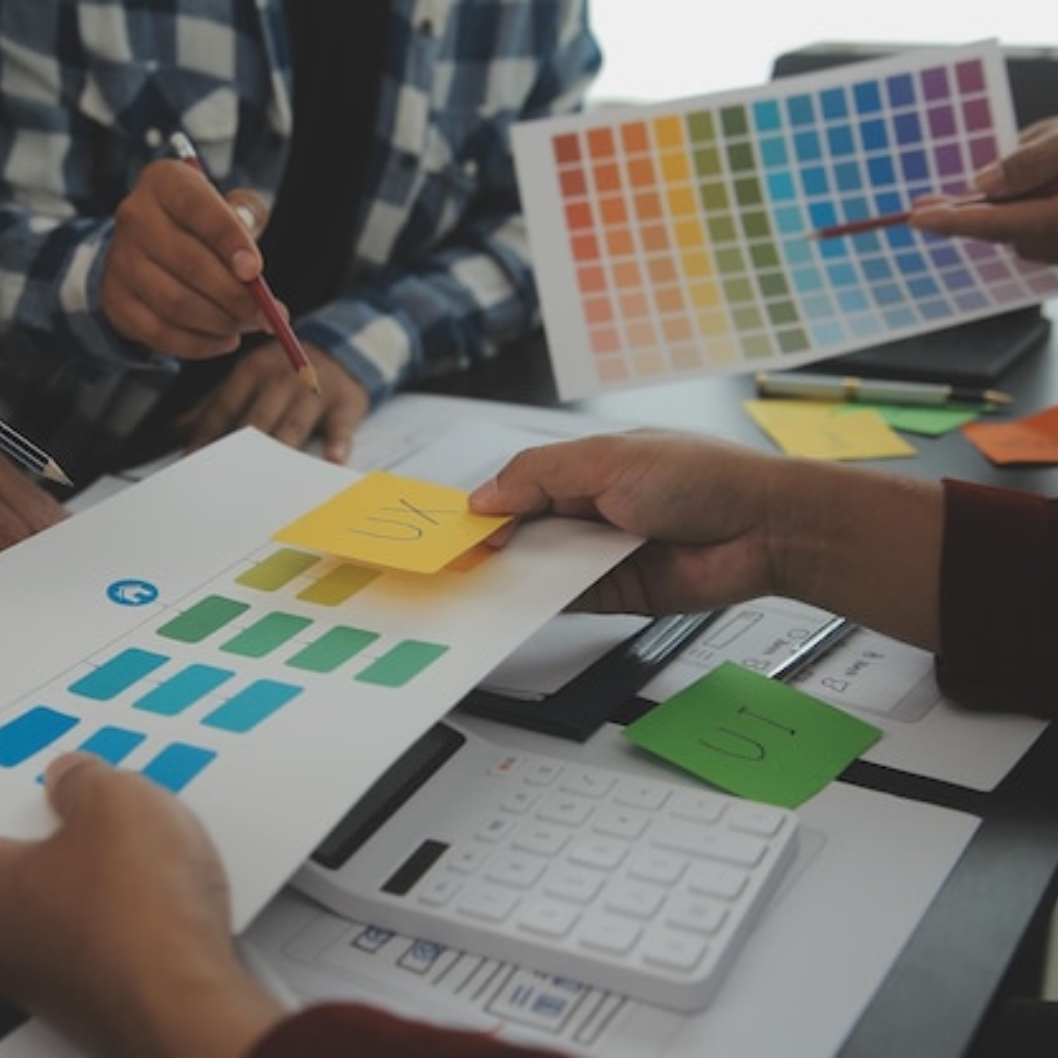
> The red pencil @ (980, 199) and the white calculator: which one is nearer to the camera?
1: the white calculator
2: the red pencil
1: the white calculator
